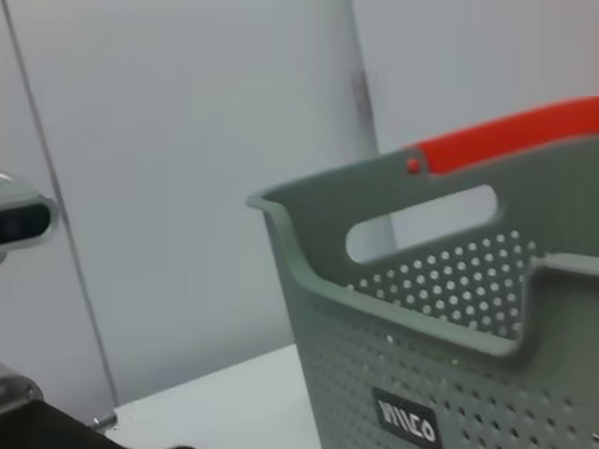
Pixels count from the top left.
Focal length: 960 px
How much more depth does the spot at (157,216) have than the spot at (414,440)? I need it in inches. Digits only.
17.6
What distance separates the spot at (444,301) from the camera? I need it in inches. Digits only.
25.1
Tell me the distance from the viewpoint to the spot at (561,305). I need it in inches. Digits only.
12.3
